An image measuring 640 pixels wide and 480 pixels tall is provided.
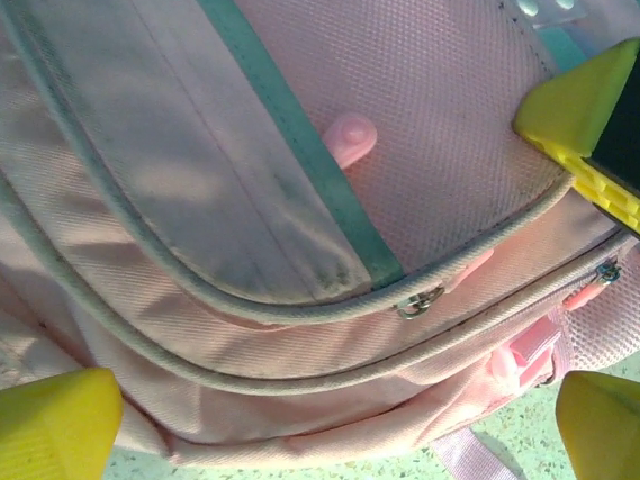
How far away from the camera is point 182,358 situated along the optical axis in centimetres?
12.6

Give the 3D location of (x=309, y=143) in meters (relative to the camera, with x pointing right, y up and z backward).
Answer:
(-0.003, 0.027, -0.121)

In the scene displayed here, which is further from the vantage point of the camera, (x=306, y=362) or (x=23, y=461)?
(x=306, y=362)

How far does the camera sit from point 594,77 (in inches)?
4.61

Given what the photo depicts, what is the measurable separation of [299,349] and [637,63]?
0.394ft

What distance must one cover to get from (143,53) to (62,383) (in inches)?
3.40

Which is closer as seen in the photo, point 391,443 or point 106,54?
point 106,54

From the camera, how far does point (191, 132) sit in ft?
0.387

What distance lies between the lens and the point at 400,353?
14.3 cm

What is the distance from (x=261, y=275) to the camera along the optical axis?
11.6 centimetres

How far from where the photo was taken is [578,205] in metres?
0.159

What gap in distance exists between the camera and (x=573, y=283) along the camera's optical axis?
0.548 feet

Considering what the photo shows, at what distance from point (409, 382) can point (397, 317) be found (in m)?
0.036

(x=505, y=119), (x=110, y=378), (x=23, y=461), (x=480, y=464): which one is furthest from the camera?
(x=480, y=464)

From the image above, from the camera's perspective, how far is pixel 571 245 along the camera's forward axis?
159mm

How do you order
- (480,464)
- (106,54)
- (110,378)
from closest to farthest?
(110,378) → (106,54) → (480,464)

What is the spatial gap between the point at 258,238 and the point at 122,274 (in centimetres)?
4.0

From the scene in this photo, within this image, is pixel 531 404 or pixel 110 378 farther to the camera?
pixel 531 404

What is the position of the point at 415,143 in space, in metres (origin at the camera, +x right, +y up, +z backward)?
(0.030, 0.030, -0.134)

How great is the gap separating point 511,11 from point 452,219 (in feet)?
0.267

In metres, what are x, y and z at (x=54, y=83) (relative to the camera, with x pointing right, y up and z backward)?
(-0.070, 0.041, -0.116)

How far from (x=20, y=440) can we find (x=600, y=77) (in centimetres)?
15.1

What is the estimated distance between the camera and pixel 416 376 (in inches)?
6.16
